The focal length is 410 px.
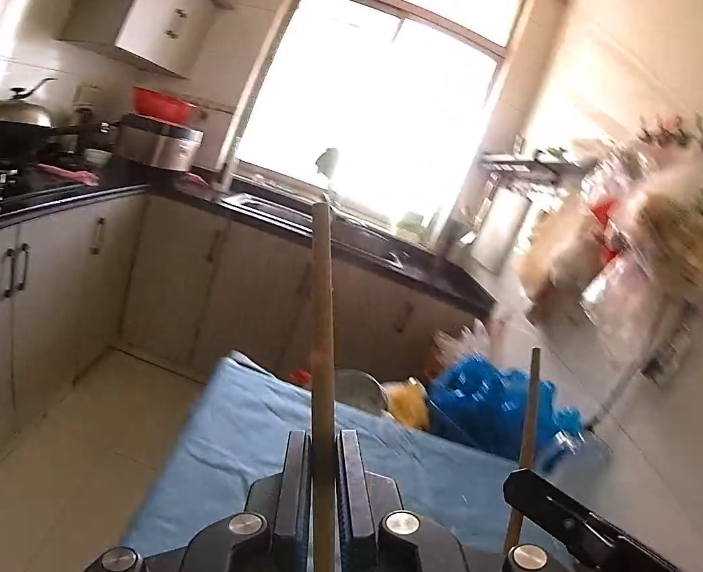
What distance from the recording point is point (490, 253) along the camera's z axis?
1.734 m

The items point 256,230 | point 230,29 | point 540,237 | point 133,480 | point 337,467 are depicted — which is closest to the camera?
point 337,467

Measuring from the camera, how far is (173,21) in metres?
1.362

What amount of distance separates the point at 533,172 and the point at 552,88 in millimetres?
626

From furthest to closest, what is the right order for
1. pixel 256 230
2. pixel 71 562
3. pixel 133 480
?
pixel 256 230
pixel 133 480
pixel 71 562

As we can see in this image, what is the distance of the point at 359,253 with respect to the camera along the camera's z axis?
5.165 feet

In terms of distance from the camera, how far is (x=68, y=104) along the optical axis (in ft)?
4.316

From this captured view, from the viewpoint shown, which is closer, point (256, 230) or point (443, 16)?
point (256, 230)

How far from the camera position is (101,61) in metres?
1.378

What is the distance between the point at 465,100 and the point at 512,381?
63.54 inches

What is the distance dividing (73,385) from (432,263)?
168.2cm

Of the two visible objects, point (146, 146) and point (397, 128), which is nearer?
point (146, 146)

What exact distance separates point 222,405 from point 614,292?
31.95 inches

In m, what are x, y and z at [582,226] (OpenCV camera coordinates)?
(0.651, -0.184, 1.024)

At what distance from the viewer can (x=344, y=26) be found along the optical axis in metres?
1.867

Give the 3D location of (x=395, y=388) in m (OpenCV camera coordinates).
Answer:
(0.117, 0.263, 1.038)

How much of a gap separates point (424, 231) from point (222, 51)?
1393mm

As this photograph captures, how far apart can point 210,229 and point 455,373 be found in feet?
3.363

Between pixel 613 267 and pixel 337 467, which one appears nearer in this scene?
pixel 337 467

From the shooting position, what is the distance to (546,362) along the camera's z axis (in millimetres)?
1107

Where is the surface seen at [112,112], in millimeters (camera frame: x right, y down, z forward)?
(-1124, -884, 1622)

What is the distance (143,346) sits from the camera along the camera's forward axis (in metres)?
1.619

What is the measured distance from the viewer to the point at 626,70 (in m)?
1.086
